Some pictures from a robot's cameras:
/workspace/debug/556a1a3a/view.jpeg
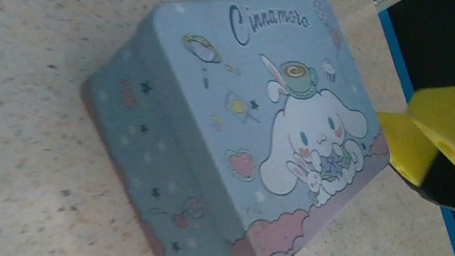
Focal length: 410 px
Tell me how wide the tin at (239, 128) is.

12.6 cm

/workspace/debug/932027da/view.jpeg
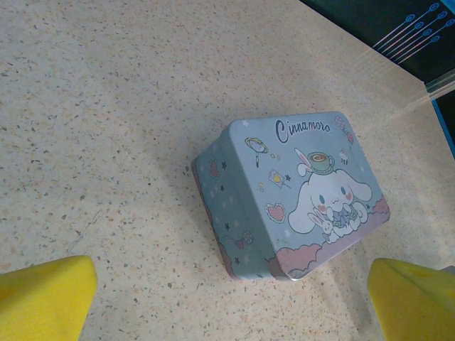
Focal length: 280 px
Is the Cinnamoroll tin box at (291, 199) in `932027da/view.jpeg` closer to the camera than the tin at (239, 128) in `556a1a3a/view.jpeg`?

no

